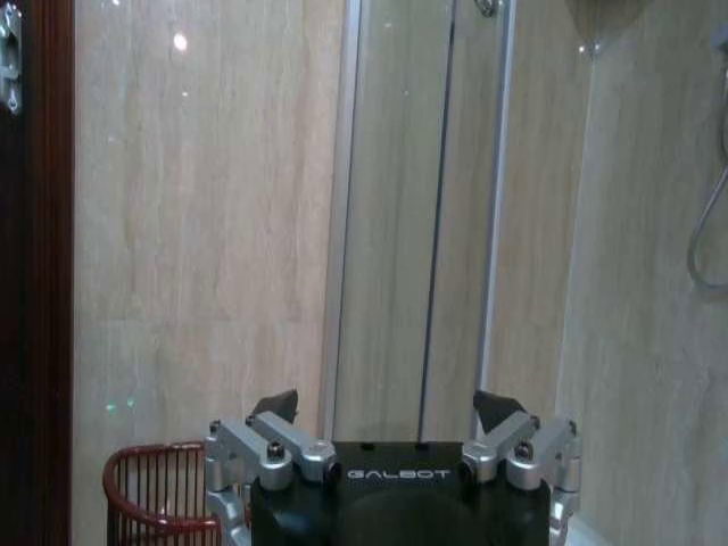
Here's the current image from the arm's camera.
Looking at this photo, would you say the point at (670, 514) is nearer to the camera than the point at (52, 329)? (Y/N)
N.
Which has the larger distance to the camera, the point at (516, 167) or the point at (120, 203)?
point at (516, 167)
Who's closer to the camera, the point at (678, 123) or the point at (46, 280)?
point at (46, 280)
is the point at (18, 425) further away than 1.8 m from cam
(Y/N)
N.
Calculate the distance from the point at (120, 203) to the point at (46, 280). Give it in meters. No need to be exact. Just the number.
0.16
